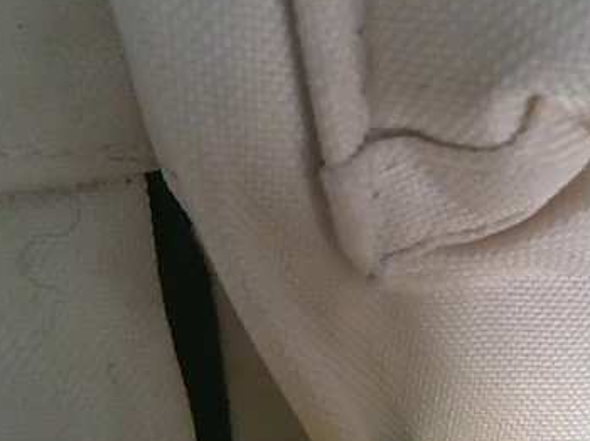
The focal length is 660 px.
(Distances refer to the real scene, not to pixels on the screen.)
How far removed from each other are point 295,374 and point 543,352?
0.034 metres

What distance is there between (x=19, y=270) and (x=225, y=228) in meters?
0.027

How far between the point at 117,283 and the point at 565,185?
0.178ft

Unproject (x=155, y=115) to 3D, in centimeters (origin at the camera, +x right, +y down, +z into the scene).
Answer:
(-1.4, -1.1, 7.0)

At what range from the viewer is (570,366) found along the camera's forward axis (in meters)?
0.084

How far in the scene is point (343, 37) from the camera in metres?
0.067

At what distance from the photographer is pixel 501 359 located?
0.271 ft

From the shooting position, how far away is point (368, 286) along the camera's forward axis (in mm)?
78

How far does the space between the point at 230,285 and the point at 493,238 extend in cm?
3.1

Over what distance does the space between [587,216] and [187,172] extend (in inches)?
1.76

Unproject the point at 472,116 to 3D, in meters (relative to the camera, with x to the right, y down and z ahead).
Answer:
(0.018, -0.011, 0.067)

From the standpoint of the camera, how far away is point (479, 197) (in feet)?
0.233

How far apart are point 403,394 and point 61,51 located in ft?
0.186

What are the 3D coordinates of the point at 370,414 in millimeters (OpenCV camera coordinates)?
(9, 24, 80)

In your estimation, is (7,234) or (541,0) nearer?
(541,0)

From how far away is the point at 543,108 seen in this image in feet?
0.218

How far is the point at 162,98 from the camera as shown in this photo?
69 mm

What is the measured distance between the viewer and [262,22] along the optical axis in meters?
0.066

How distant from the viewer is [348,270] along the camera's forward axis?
0.077 meters

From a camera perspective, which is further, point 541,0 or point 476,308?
point 476,308

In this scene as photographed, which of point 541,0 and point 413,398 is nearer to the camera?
point 541,0
